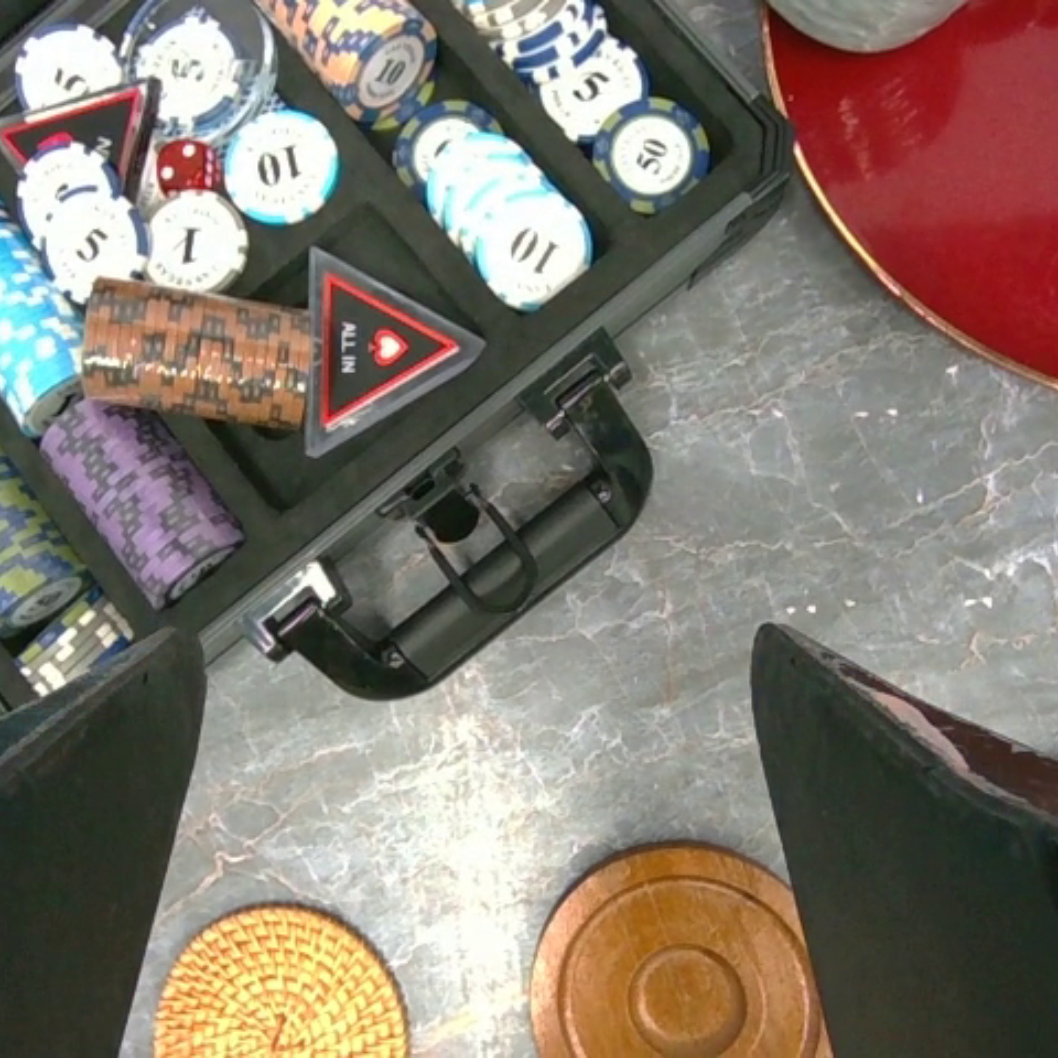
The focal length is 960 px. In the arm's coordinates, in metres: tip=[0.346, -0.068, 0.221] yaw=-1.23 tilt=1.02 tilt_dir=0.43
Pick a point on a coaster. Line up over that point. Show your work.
Coaster: pixel (278, 986)
Going straight down, the gripper lands at: (556, 653)
Offset right in the image: about -0.105 m
Offset up in the image: about -0.122 m
Image right, in the arm's axes = (cos(yaw), sin(yaw)) = (cos(-1.23), sin(-1.23)) = (0.334, -0.942)
Image up, in the arm's axes = (-sin(yaw), cos(yaw)) = (0.942, 0.334)
Move = offset right * image right + offset up * image up = -0.105 * (0.334, -0.942) + (-0.122) * (0.942, 0.334) = (-0.150, 0.058) m
Goal = tip + move = (0.346, -0.068) + (-0.150, 0.058) = (0.196, -0.010) m
Distance to move = sqrt((-0.150)^2 + 0.058^2) = 0.161 m
Already lined up (within 0.02 m)? 0.161 >= 0.02, so no
